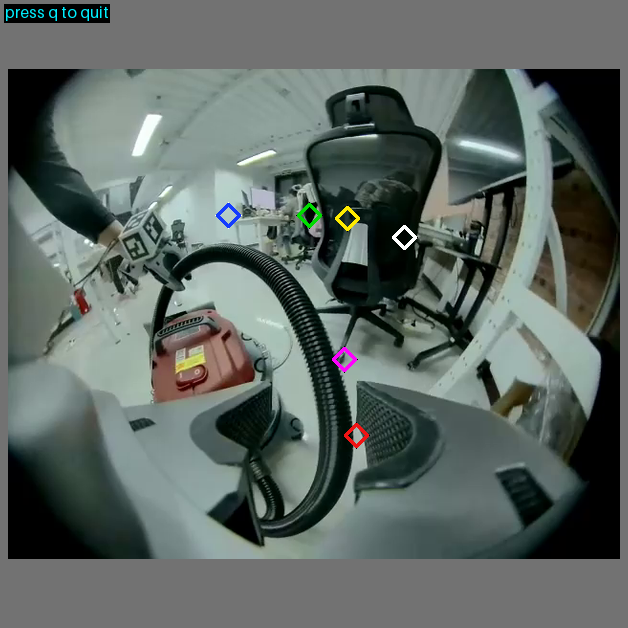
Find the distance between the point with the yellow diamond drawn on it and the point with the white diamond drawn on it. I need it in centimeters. 24
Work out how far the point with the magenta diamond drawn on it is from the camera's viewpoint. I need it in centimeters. 76
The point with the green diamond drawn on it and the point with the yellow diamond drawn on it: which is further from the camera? point with the green diamond drawn on it
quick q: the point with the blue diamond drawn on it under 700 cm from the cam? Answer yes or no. Yes
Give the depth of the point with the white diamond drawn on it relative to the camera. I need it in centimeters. 48
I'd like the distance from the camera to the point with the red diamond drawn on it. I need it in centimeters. 44
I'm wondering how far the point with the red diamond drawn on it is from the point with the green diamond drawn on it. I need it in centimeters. 227
